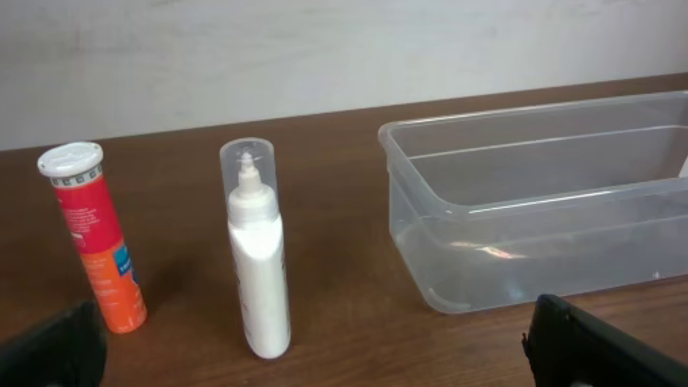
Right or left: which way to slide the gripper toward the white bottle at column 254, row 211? For the white bottle at column 254, row 211, it's left.
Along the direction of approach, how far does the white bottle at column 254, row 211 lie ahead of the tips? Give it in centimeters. About 13.3 cm, forward only.
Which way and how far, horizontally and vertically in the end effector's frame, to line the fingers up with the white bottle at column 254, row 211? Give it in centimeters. It's 3.5 cm left and 5.5 cm down in the gripper's frame.
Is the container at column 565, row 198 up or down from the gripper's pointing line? In gripper coordinates, the vertical direction toward the container at column 565, row 198 is down.
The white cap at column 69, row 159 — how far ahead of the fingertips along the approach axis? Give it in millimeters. About 155 mm.
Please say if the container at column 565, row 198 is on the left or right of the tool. I'd say right.
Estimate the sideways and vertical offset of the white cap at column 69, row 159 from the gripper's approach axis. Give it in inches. To line the gripper up with the white cap at column 69, row 159 in its own frame, it should move 5.6 in left and 1.4 in down.
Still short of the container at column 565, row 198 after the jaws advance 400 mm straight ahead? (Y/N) N.
